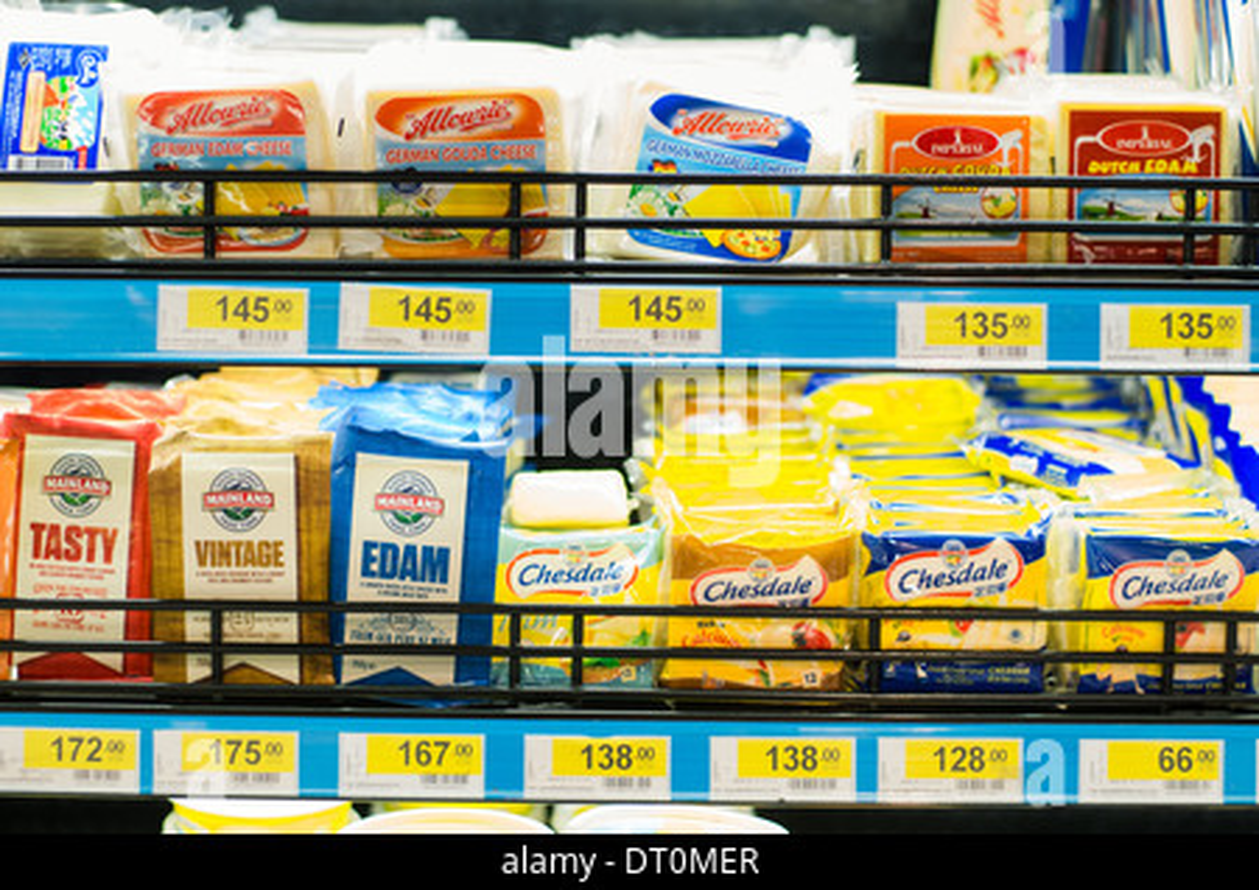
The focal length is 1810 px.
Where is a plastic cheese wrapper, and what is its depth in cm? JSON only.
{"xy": [415, 530], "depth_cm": 94.4}
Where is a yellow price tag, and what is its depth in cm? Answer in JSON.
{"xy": [426, 309], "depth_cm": 89.3}
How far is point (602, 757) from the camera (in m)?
0.916
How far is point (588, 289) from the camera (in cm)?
88.9
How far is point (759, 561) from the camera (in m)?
0.952
